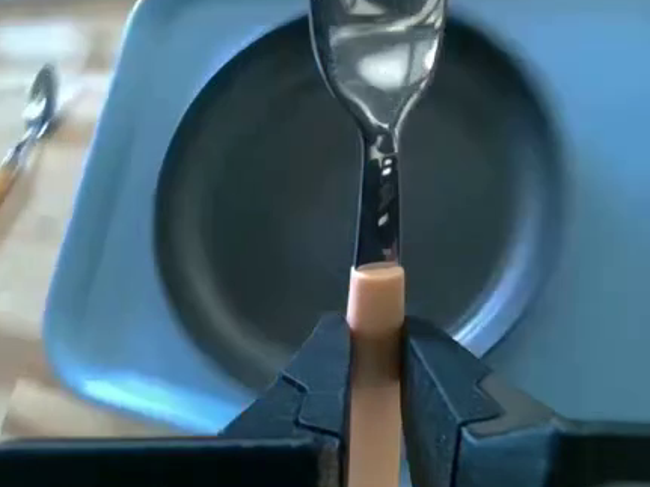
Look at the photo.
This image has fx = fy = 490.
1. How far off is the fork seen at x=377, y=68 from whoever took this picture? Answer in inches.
It's 4.0 inches away.
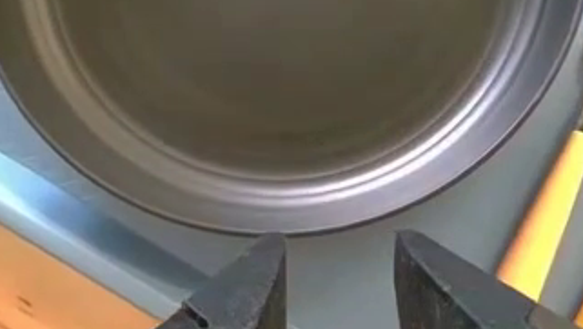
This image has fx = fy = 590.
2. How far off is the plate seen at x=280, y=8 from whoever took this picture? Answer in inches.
It's 10.3 inches away.
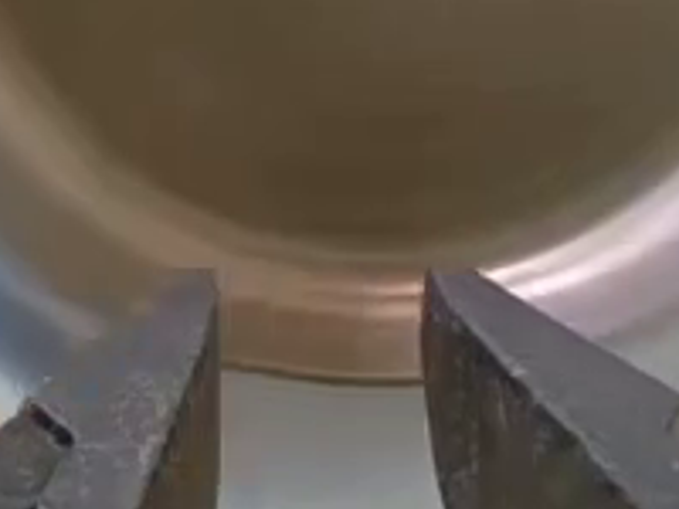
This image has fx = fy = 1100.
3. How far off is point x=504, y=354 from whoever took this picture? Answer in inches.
It's 3.4 inches away.
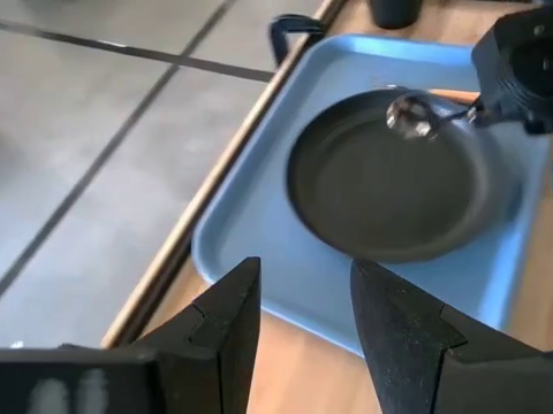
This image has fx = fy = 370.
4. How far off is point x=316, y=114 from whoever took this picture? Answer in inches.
It's 22.2 inches away.
